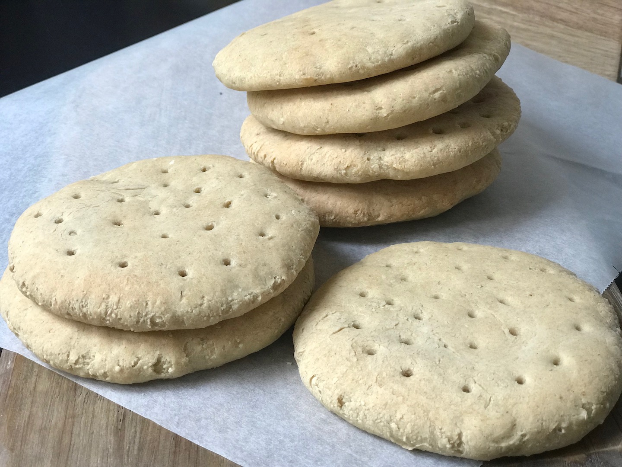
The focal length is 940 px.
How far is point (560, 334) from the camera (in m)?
0.34
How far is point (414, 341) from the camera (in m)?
0.34
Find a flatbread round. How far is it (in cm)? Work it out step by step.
Position in the image: (163, 243)
Opposite edges: (11, 260), (317, 225)
Size in the image = sqrt((317 - 11)^2 + (260 - 225)^2) = 308 px
True size ≈ 11.8 cm
Distance = focal length * true size / size in the image = 940 * 11.8 / 308 = 36.0 cm
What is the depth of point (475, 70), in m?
0.40
